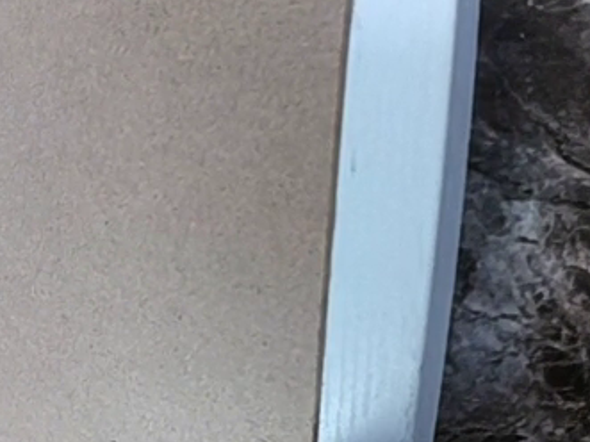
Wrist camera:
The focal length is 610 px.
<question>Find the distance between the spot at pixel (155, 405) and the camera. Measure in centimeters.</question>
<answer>11.4</answer>
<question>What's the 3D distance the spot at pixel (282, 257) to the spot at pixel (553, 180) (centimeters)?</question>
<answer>4.4</answer>
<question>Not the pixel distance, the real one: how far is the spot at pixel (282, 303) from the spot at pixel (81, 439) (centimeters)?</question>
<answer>6.5</answer>
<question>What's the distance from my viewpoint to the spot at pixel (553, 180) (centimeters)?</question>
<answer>8.5</answer>
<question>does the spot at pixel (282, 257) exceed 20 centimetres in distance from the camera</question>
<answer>No.</answer>
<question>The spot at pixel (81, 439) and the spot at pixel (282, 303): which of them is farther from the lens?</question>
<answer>spot at pixel (81, 439)</answer>
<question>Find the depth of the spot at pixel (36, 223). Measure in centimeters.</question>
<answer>12.5</answer>
